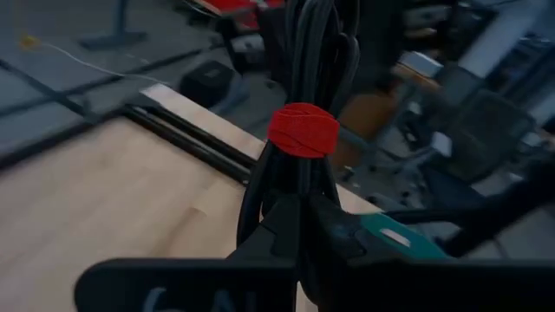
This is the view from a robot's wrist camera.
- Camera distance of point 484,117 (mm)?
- 1921 millimetres
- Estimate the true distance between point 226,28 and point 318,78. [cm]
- 16.7 centimetres
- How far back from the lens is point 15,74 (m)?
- 1.765 metres
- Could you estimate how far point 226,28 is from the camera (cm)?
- 24.4 centimetres
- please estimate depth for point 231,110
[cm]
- 245.2 centimetres
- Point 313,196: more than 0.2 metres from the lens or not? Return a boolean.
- False
